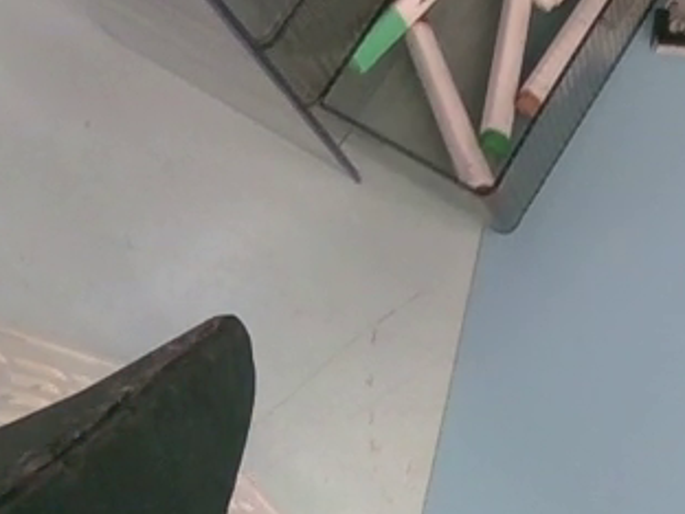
the surface at [455, 510] depth from viewpoint: 375 millimeters
the surface at [124, 16] depth (from camera): 420 millimeters
viewer distance to the surface at [668, 422]: 355 millimeters
depth at the surface at [536, 56]: 415 millimeters
the surface at [383, 176] range from camera: 428 millimeters
direct distance the surface at [455, 510]–the surface at [600, 482]: 59 millimeters
